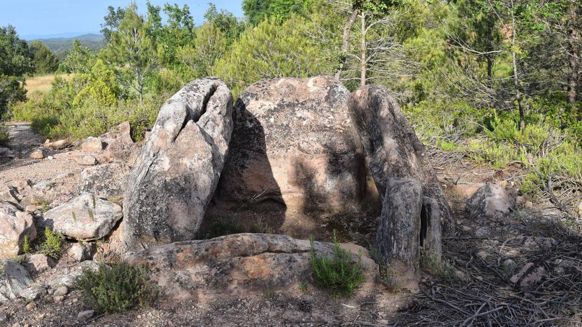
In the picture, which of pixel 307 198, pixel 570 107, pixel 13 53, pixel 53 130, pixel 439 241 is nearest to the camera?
pixel 439 241

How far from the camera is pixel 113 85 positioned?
15.9m

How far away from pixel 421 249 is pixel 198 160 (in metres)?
2.50

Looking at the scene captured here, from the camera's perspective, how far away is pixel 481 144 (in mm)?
8297

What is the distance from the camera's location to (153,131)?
537 cm

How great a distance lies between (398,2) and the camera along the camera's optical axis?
44.4 ft

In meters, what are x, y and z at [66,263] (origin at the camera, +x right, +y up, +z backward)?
(-2.34, -1.04, -4.83)

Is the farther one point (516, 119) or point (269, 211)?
point (516, 119)

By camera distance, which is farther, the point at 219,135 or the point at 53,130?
the point at 53,130

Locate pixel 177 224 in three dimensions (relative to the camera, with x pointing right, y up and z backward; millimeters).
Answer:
(-1163, -627, -4762)

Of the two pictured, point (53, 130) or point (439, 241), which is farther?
point (53, 130)

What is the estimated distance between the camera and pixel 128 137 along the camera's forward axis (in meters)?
8.97

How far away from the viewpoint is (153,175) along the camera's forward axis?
4914 millimetres

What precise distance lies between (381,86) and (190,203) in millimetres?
3159

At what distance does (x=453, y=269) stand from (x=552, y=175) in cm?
330

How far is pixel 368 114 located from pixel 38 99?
1844cm

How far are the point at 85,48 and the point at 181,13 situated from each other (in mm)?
5877

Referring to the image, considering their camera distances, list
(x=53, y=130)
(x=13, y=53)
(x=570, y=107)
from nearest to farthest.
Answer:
(x=570, y=107)
(x=53, y=130)
(x=13, y=53)

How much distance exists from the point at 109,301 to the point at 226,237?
1116 millimetres

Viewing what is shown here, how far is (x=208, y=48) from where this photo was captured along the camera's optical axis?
18672mm

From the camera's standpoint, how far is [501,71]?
13547 mm

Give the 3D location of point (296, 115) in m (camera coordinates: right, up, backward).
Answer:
(0.08, 0.73, -7.09)

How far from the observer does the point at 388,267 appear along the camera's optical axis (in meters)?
4.18
